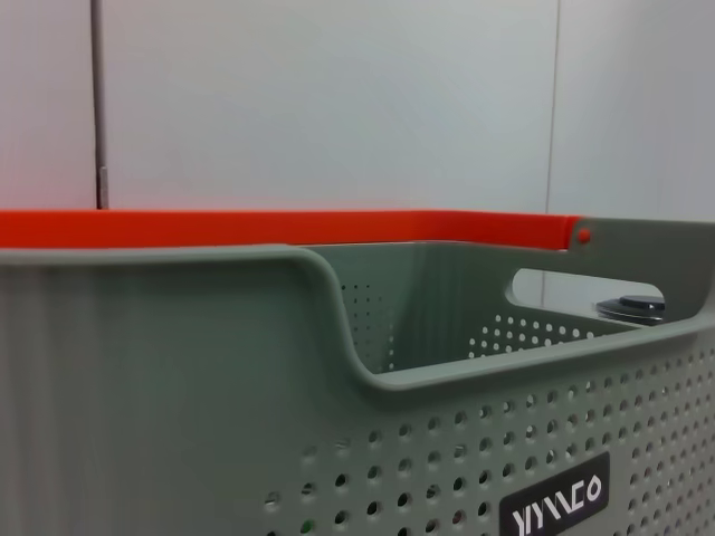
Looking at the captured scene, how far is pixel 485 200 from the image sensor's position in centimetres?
58.1

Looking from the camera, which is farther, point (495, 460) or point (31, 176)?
point (31, 176)

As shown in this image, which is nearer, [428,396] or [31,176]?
[428,396]

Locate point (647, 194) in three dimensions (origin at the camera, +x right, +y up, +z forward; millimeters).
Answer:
(311, 82, 720)

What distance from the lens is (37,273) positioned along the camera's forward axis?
0.139 m

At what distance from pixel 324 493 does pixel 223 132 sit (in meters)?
0.304

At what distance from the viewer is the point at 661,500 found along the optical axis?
27.8 cm

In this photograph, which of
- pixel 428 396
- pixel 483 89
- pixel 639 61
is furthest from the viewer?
pixel 639 61

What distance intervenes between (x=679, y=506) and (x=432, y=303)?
0.798ft

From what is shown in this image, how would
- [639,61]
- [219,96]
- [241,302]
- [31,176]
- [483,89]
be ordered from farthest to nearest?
[639,61]
[483,89]
[219,96]
[31,176]
[241,302]

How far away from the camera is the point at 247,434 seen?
0.542 ft

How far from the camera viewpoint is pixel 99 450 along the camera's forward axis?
0.149 m

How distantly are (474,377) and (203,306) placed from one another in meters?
0.083

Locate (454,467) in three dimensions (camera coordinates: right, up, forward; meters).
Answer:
(0.031, -0.058, 0.204)

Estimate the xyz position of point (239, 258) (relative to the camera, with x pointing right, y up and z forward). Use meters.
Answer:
(-0.025, 0.003, 0.151)

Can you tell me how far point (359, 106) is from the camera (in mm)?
493

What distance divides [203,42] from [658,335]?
31.0 centimetres

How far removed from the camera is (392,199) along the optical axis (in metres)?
0.521

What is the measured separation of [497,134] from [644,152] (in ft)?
0.715

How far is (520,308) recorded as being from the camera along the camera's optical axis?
470 millimetres

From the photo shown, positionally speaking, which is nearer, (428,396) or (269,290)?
(269,290)

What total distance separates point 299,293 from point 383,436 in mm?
50

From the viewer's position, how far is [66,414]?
14.6cm
